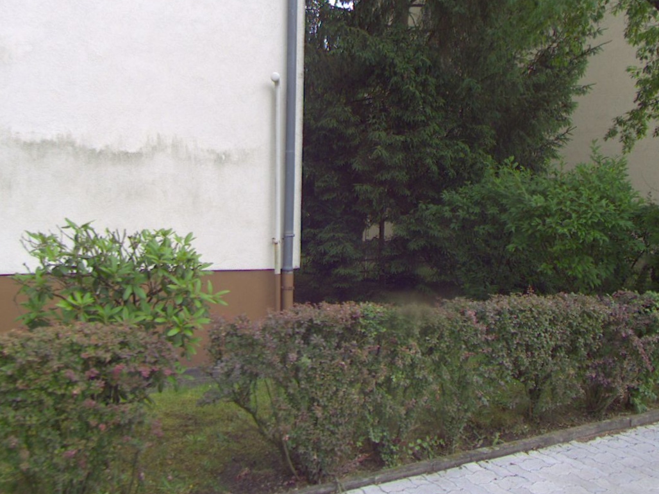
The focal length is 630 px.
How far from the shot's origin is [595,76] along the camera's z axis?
1785 centimetres

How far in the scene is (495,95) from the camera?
10820mm

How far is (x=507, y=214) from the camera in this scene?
6.72 metres

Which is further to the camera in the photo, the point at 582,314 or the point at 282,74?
the point at 282,74

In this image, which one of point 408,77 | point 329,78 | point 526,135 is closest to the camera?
point 408,77

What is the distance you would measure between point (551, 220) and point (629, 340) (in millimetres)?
1663

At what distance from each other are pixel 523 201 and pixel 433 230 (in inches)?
120

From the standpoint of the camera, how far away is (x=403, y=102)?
10.1 metres

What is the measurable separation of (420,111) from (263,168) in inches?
179

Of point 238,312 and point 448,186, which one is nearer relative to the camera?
point 238,312

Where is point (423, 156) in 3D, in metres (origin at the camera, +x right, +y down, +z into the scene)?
(1.39, -1.32, 9.74)

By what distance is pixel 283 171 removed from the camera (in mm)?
6498

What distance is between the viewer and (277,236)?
6583 millimetres

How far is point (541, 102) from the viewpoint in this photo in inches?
533

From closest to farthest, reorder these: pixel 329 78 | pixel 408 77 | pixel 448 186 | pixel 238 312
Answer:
pixel 238 312
pixel 448 186
pixel 408 77
pixel 329 78

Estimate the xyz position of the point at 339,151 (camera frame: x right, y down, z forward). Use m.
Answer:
(0.15, -1.65, 11.44)

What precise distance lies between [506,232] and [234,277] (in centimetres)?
296

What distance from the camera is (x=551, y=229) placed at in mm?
6335

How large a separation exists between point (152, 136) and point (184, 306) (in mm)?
2679

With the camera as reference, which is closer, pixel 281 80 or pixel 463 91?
pixel 281 80

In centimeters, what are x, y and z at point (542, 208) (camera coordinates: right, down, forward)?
(201, -36, 637)

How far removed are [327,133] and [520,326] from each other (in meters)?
6.67

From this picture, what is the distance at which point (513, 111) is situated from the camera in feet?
37.7
